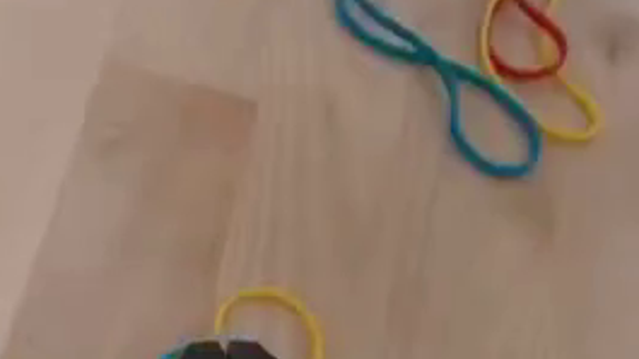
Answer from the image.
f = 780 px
<question>How far does the camera sit from the surface at (177, 191) in centimeters?</question>
<answer>21.6 cm</answer>
<question>The surface at (88, 152) — depth in centimeters?</question>
<answer>21.5 cm</answer>
<question>Distance of the surface at (177, 191) relative to the surface at (88, 152) in centimeters?</question>
<answer>2.8 cm</answer>
<question>Is it more than 8.8 cm from the camera to the surface at (435, 333)? Answer yes or no.</question>
<answer>yes</answer>
<question>Work out how far the surface at (114, 121) is from the camera's viewpoint. (Unit: centimeters)</question>
<answer>22.4 cm</answer>
<question>What's the camera's distance to the surface at (594, 254) in centimeters?</question>
<answer>24.5 cm</answer>
<question>Along the viewing direction, how far away is the surface at (464, 338) in centimeters?</question>
<answer>21.6 cm</answer>
